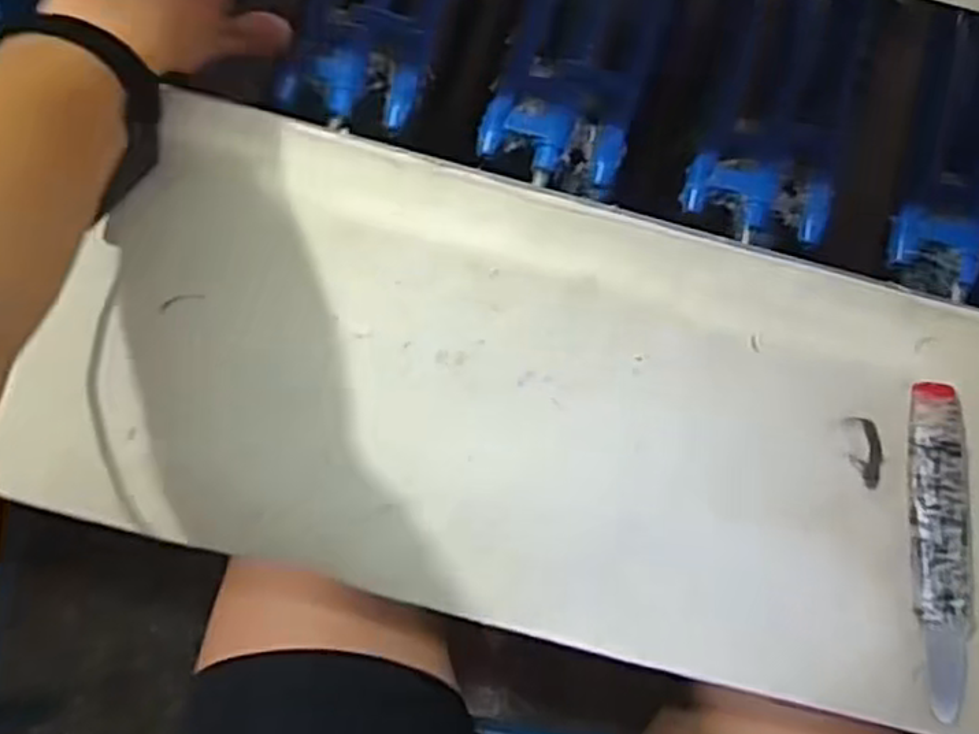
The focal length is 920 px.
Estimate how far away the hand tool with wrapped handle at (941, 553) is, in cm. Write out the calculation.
Edge pixels: (935, 383), (948, 725)
True span ≈ 18.1 cm
Apparent span = √((948 - 935)² + (725 - 383)²) = 342 px
Distance = focal length × true span / apparent span = 920 × 18.1 / 342 = 48.7 cm
